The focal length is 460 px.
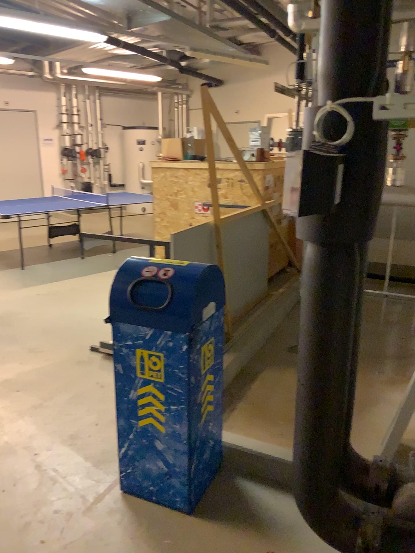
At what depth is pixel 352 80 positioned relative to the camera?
1.13 meters

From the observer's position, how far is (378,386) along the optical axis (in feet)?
9.80

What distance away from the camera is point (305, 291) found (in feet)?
4.41

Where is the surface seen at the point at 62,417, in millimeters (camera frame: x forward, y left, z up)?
(2674, 839, -855)

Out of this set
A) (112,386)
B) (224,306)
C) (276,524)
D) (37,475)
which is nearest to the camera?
(276,524)

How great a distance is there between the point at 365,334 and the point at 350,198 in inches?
113

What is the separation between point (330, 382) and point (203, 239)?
2.29m

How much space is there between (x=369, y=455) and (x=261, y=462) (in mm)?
515

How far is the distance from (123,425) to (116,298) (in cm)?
59

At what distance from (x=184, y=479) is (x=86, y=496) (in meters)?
0.47

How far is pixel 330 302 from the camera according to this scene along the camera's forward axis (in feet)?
4.23

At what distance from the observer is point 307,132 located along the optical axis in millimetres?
1141

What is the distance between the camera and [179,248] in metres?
3.37

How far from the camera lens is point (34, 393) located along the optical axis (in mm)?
2934

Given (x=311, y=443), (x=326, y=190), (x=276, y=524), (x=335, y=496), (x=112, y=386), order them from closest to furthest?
(x=326, y=190) < (x=311, y=443) < (x=335, y=496) < (x=276, y=524) < (x=112, y=386)

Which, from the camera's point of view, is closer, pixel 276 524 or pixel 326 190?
pixel 326 190

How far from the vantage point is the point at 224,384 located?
3.07 metres

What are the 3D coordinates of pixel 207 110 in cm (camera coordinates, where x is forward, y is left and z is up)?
(334, -1, 117)

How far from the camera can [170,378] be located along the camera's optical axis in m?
1.84

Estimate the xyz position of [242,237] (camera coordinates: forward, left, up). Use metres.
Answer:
(4.18, -0.32, 0.30)

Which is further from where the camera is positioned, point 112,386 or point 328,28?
point 112,386

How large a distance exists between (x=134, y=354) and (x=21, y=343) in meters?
2.15

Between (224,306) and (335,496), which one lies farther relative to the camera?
(224,306)
